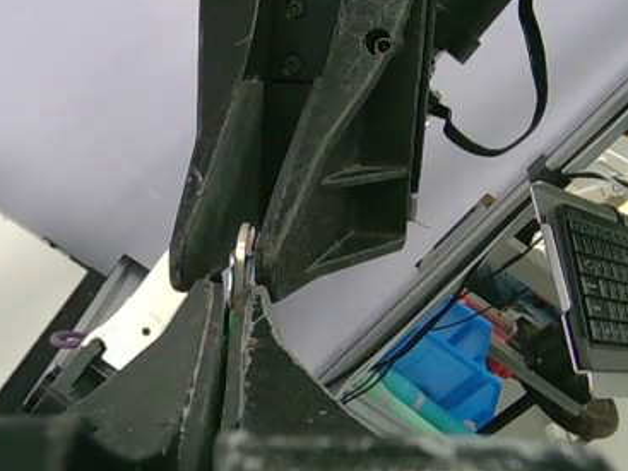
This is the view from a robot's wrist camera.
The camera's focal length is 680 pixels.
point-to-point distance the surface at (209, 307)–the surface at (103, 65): 635 millimetres
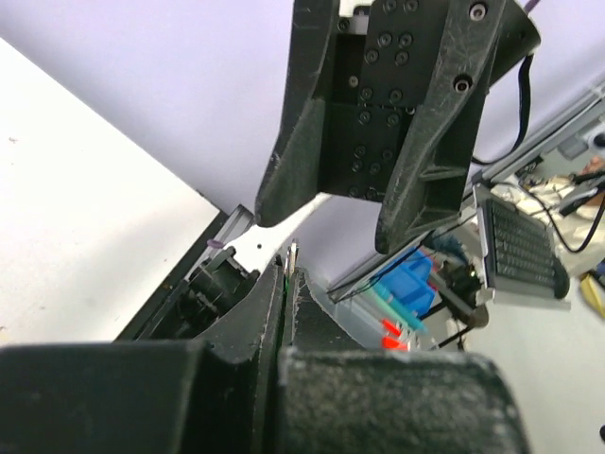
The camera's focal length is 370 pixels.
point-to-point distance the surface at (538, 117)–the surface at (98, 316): 724 millimetres
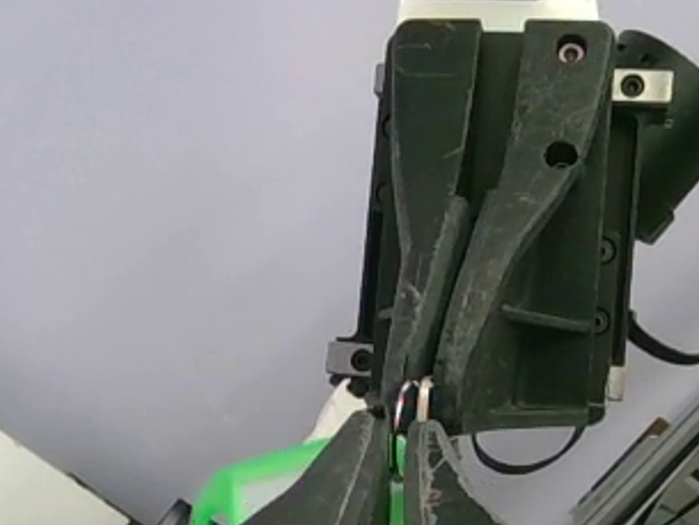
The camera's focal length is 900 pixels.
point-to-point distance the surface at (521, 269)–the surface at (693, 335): 549 millimetres
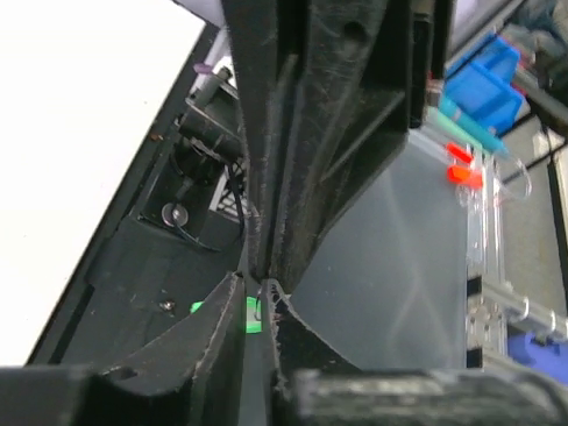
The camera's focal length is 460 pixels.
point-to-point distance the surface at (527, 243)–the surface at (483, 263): 1786 millimetres
